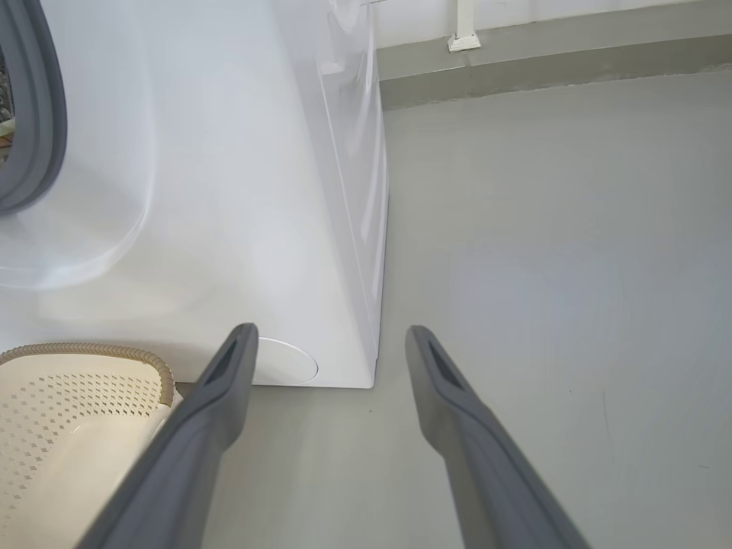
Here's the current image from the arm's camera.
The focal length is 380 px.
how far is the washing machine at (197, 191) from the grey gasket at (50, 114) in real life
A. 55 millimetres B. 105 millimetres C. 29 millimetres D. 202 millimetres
B
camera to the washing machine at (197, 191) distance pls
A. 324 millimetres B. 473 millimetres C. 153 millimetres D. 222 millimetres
D
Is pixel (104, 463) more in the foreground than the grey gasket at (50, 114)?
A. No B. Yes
A
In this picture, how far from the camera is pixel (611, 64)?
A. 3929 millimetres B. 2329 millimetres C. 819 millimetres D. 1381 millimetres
C
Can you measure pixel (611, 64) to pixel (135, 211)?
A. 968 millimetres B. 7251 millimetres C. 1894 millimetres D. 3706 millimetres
A
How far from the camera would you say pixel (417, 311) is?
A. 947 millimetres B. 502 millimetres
B
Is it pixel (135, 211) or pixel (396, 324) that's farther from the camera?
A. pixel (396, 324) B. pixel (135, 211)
A
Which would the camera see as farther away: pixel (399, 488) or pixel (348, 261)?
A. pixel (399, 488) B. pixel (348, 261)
A
